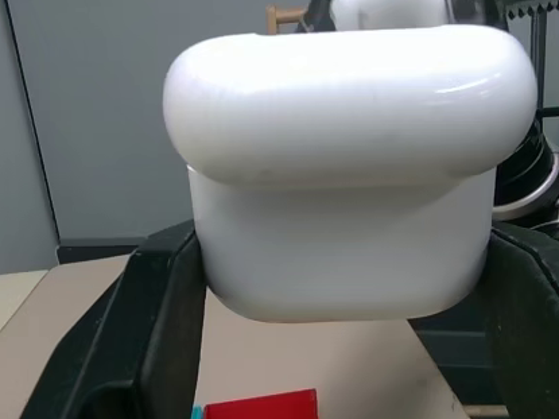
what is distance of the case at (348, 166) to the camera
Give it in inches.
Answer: The case at (348, 166) sits about 2.8 inches away.
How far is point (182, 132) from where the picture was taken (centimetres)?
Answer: Its depth is about 7.3 centimetres.
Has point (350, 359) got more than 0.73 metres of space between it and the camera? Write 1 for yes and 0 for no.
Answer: 0
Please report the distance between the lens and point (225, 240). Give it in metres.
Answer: Point (225, 240) sits about 0.086 metres away.
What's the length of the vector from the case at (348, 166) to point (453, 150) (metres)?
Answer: I get 0.014 metres.
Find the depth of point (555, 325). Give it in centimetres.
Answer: Depth: 6.6 centimetres.
